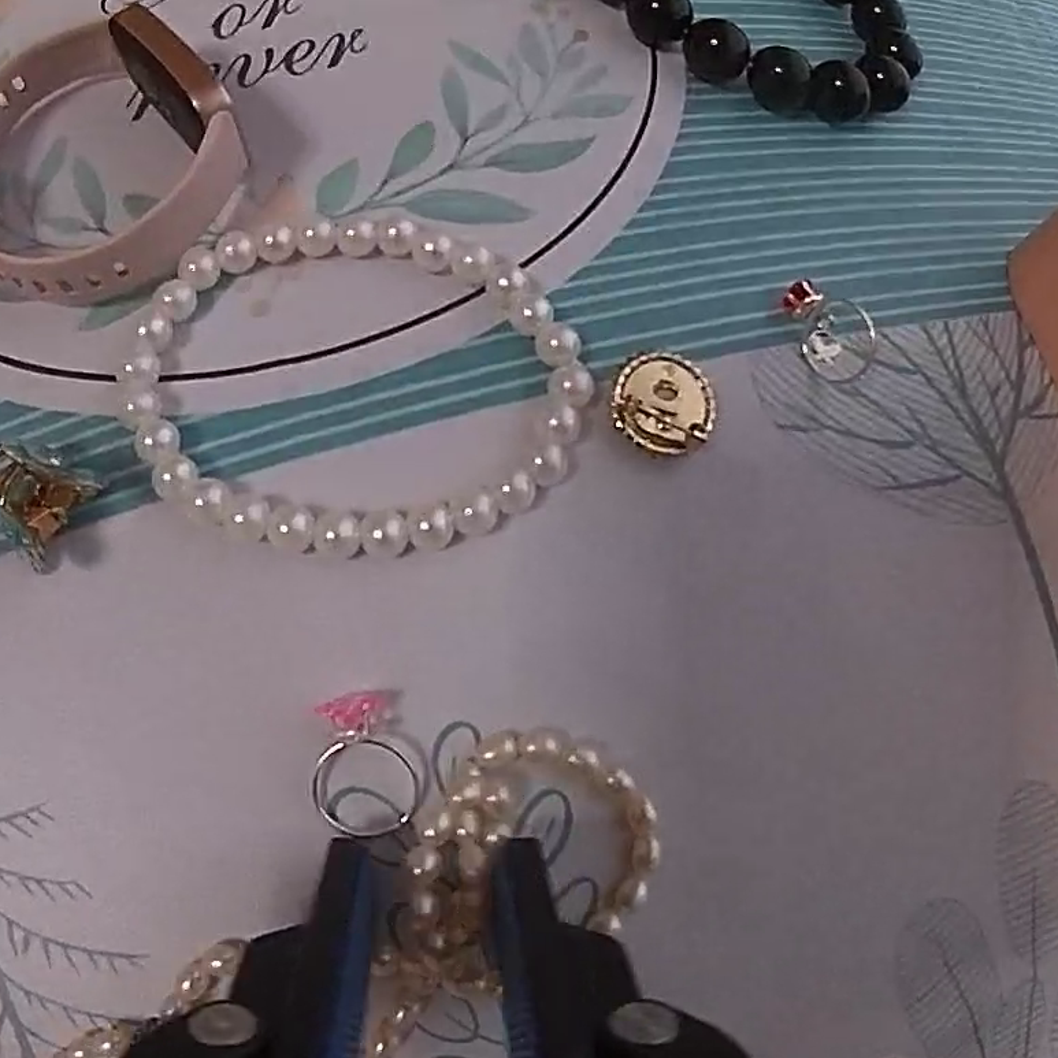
Estimate depth: the charm near 660,400. Report lengths in cm. Answer in a sentence.
Answer: From the viewpoint of this photo, the charm near 660,400 is 13.7 cm away.
Planning a pinch grasp on the charm near 660,400: how wide is it, in cm? Answer in a sentence.
Answer: To grasp the charm near 660,400, the gripper must open about 1.9 cm.
